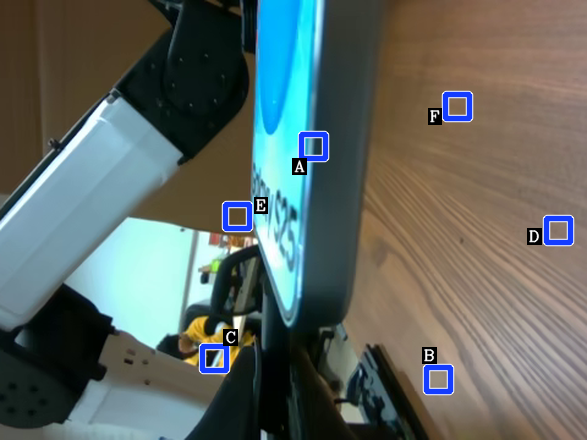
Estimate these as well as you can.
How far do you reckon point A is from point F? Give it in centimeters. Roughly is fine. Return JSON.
{"answer_cm": 47}
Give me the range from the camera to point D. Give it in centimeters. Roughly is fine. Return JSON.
{"answer_cm": 32}
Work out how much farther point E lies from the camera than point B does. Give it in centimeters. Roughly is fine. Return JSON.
{"answer_cm": 40}
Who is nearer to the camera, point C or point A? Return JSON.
{"answer": "point A"}
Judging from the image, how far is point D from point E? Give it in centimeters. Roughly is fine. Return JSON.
{"answer_cm": 61}
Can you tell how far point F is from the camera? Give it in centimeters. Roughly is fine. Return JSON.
{"answer_cm": 46}
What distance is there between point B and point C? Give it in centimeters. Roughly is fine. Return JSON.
{"answer_cm": 207}
